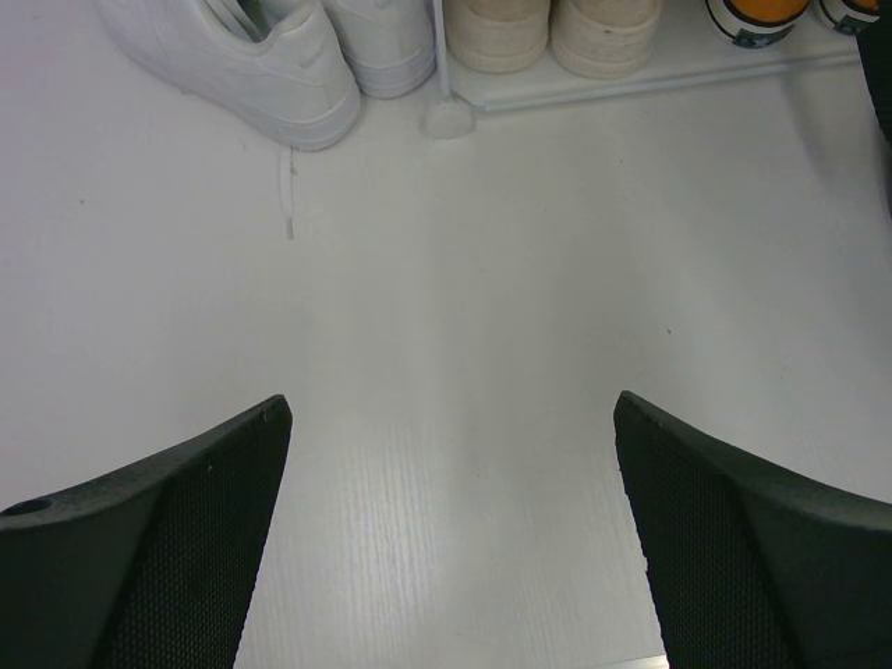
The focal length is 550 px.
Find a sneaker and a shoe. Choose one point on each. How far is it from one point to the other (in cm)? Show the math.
Sneaker: pixel (602, 38), depth ≈ 38.9 cm
Shoe: pixel (289, 84), depth ≈ 36.8 cm
Offset across the image ≈ 22.2 cm
Depth offset = 38.9 - 36.8 = 2.1 cm
Distance = √(offset across the image² + depth offset²) = √(22.2² + 2.1²) = 22.3 cm
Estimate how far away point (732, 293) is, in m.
0.395
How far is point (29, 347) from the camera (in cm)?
40.7
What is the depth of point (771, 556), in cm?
7.3
